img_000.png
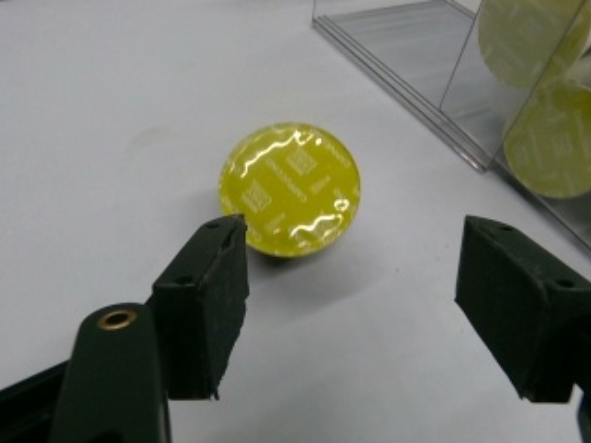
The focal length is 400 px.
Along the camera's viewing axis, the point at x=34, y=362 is 18.7 cm out.
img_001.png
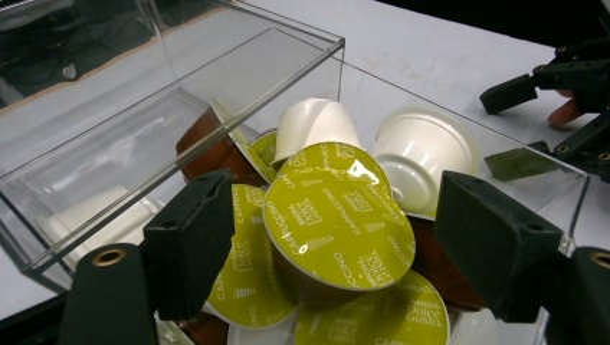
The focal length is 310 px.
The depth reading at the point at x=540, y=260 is 6.9 cm.
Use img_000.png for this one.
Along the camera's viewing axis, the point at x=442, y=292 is 23.2 cm out.
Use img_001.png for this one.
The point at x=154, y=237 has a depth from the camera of 6.6 cm.
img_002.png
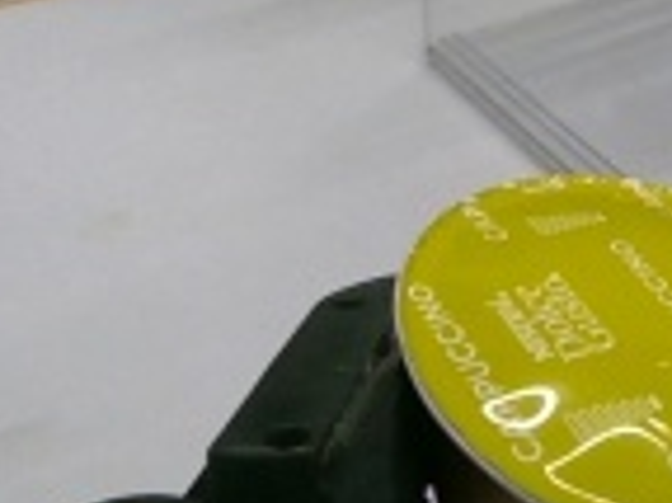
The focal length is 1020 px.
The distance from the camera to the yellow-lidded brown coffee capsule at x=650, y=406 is 8.5 cm.
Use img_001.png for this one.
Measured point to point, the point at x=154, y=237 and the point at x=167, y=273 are 0.9 cm apart.
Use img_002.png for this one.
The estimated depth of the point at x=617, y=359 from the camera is 8.9 cm.
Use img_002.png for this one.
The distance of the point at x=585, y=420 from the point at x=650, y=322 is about 1.6 cm.
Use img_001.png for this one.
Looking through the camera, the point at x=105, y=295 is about 5.4 cm away.
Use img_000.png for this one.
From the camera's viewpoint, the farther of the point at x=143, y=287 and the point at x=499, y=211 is the point at x=499, y=211.
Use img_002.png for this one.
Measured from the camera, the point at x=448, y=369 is 8.7 cm away.
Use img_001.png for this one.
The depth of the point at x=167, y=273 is 6.9 cm.
